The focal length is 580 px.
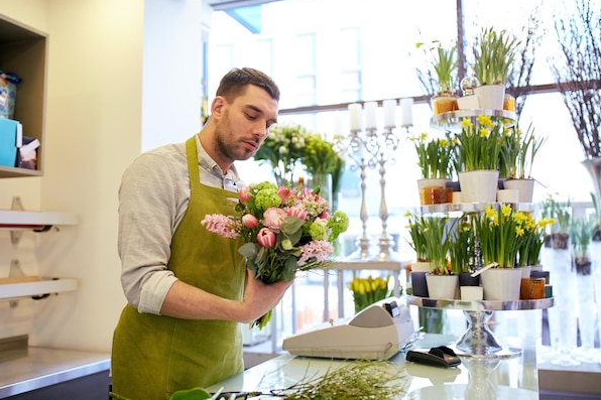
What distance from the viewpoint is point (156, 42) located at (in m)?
3.00

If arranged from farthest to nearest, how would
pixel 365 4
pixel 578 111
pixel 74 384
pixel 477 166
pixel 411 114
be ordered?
pixel 365 4, pixel 411 114, pixel 578 111, pixel 74 384, pixel 477 166

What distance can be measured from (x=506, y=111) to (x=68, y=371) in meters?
2.09

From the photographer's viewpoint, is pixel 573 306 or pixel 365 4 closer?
pixel 573 306

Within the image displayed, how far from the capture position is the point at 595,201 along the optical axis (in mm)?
3256

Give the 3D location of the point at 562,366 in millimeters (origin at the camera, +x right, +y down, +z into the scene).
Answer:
(1379, 877, 3036)

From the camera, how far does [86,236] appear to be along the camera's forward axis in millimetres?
2942

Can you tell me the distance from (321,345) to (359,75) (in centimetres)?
306

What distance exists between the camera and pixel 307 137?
393cm

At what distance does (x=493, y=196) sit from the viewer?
209 centimetres

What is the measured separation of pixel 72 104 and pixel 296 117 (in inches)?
80.6

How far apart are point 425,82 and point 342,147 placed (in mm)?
711

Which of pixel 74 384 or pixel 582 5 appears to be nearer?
pixel 74 384

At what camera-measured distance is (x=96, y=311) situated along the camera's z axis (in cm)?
291

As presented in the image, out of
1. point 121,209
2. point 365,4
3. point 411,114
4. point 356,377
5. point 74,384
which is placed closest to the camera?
point 356,377

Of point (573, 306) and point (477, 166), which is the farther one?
point (573, 306)

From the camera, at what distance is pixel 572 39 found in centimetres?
315

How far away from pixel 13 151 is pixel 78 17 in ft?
3.21

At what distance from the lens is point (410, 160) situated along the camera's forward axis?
4.28m

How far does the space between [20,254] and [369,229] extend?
2.41m

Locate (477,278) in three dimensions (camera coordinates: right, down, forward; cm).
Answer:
(61, 27, 198)

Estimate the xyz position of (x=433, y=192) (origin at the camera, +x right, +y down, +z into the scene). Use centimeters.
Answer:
(50, -3, 217)

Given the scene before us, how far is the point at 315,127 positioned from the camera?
15.2 feet
